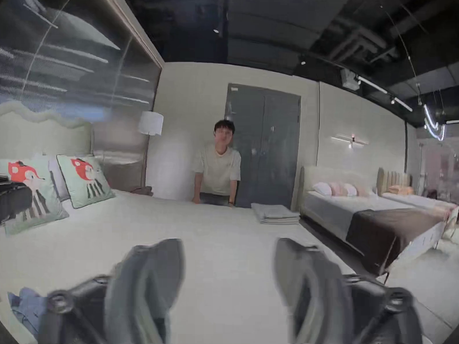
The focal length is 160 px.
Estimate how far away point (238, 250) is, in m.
0.652
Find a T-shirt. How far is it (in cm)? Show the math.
Location: (219, 170)
Edge pixels: (193, 165), (239, 173)
Size in pixels = sqrt((239 - 193)**2 + (173 - 165)**2) = 47 px
Physical size ~ 43.0 cm
Distance = focal length * physical size / size in pixels = 160 * 43.0 / 47 = 146.4 cm
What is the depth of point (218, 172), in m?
1.492
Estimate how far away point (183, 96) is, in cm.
274.0
